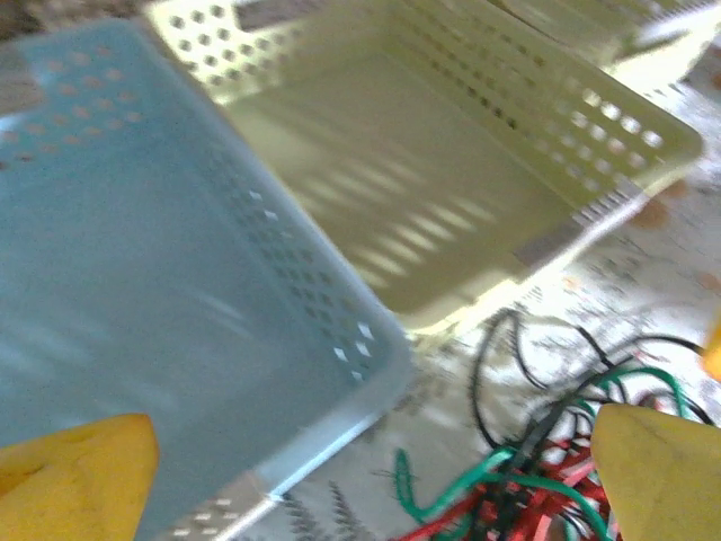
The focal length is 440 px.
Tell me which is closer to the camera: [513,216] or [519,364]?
[519,364]

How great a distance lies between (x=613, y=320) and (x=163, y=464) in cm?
25.6

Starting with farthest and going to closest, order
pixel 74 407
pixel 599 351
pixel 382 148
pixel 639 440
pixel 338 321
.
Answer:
pixel 382 148, pixel 599 351, pixel 74 407, pixel 338 321, pixel 639 440

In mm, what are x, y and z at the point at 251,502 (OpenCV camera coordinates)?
(-32, 66, 125)

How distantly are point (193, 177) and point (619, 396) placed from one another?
0.293 metres

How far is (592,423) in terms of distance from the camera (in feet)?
0.707

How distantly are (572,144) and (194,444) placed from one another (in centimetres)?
29.1

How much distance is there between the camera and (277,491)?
13.1cm

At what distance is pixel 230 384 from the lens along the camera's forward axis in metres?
0.227

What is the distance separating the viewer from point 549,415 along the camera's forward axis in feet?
0.559

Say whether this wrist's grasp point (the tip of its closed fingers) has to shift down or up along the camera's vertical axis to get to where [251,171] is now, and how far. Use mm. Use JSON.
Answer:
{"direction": "up", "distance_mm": 80}

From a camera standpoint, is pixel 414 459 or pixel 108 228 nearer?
pixel 414 459

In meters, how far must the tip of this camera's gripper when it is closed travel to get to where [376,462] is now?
0.130

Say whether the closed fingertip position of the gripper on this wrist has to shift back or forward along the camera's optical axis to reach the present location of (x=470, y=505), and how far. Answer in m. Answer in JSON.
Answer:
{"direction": "forward", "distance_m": 0.071}

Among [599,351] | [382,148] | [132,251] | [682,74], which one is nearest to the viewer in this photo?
[599,351]

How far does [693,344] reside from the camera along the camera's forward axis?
25.1cm

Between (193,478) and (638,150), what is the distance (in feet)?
0.984

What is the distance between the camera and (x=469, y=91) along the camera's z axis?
13.55 inches

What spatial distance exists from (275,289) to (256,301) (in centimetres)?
1.3

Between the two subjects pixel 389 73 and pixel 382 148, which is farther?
pixel 389 73

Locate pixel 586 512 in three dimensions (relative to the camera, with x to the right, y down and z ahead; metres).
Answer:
(0.073, 0.080, 0.144)

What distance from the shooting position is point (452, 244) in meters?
0.284

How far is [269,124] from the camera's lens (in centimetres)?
34.4

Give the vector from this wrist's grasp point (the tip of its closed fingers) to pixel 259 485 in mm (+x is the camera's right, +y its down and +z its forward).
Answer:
(-32, 28, 33)

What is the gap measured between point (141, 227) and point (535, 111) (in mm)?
277

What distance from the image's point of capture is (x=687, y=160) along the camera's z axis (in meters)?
0.220

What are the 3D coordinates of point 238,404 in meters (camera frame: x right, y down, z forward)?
(-0.064, 0.067, 0.221)
